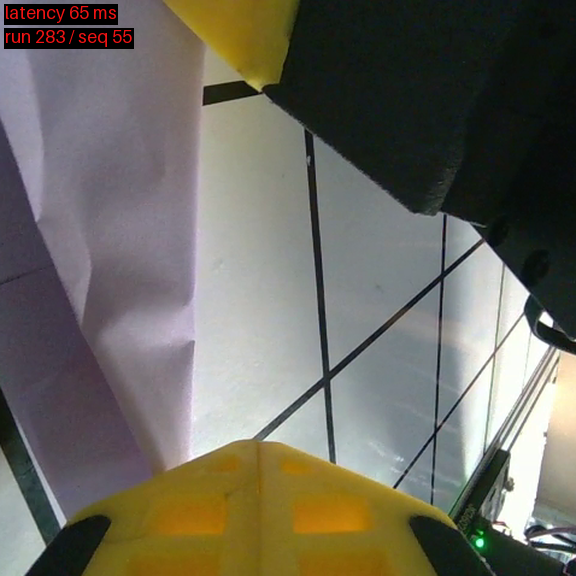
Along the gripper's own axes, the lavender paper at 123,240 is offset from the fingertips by 2.7 cm left, 3.7 cm up and 2.5 cm forward.
